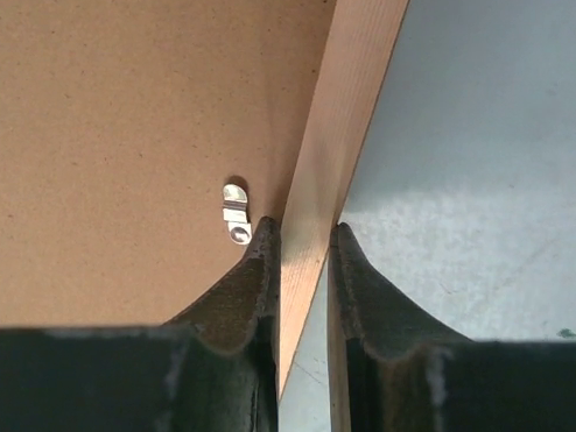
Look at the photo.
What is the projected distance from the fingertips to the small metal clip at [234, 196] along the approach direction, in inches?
0.6
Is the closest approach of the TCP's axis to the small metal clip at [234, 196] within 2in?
yes
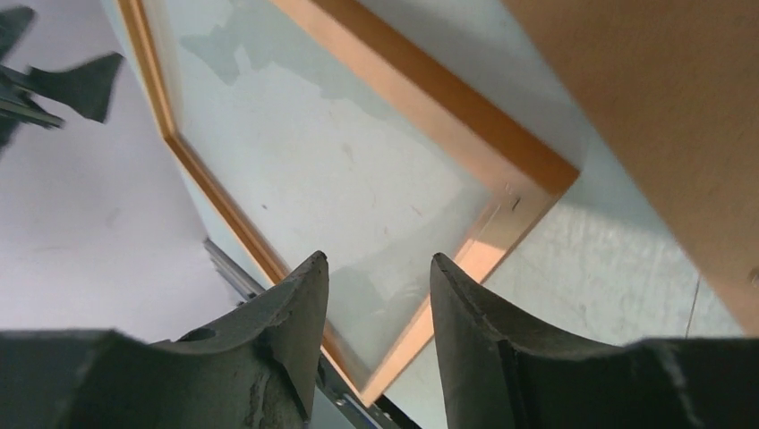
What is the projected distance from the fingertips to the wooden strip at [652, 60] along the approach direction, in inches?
0.4
